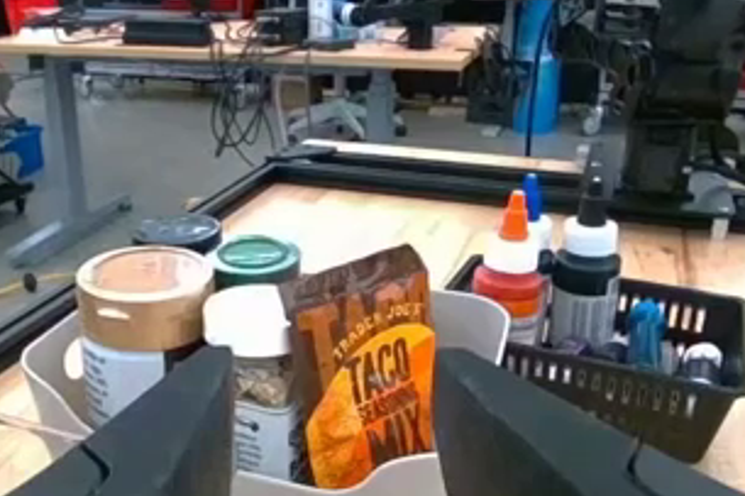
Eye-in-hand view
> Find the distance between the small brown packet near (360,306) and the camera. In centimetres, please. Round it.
Its depth is about 31 cm.
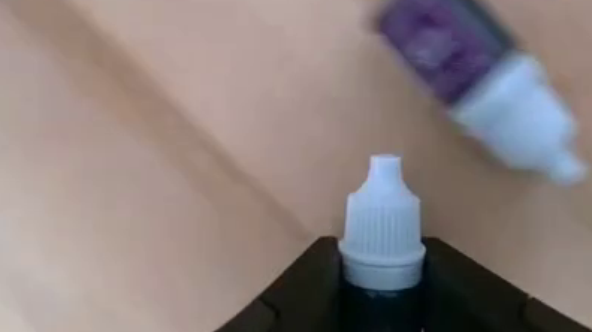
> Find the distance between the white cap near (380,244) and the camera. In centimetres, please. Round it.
Its depth is about 9 cm.
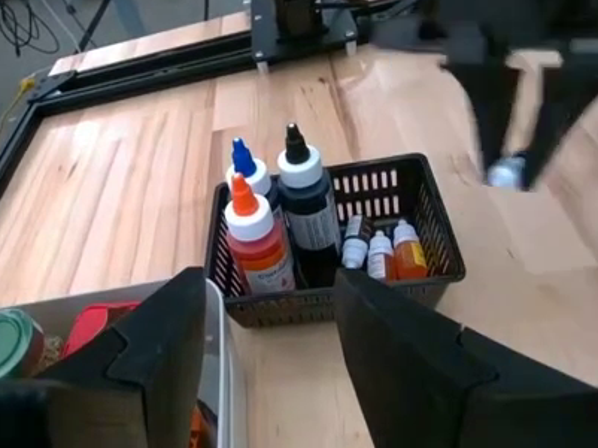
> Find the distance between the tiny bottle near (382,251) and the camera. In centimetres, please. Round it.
Its depth is about 33 cm.
